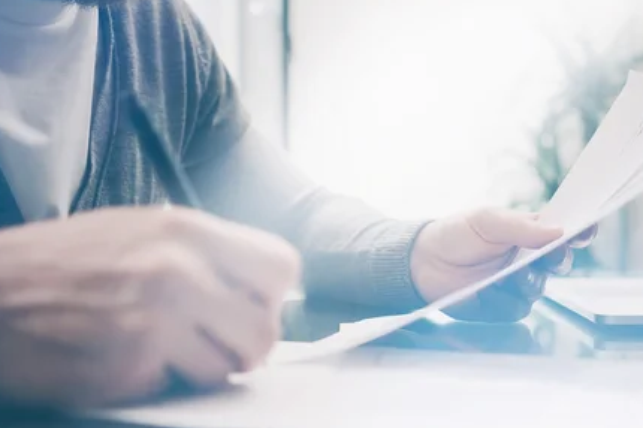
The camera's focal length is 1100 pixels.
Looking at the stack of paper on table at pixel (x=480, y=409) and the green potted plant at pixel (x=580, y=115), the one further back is the green potted plant.
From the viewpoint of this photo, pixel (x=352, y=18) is 84 in away.
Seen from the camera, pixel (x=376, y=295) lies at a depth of 26 in.
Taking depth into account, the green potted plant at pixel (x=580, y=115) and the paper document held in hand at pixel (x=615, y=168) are 55 in apart.
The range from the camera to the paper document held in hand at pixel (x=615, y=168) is 21 in.
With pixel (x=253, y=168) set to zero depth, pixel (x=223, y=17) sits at 47 in.
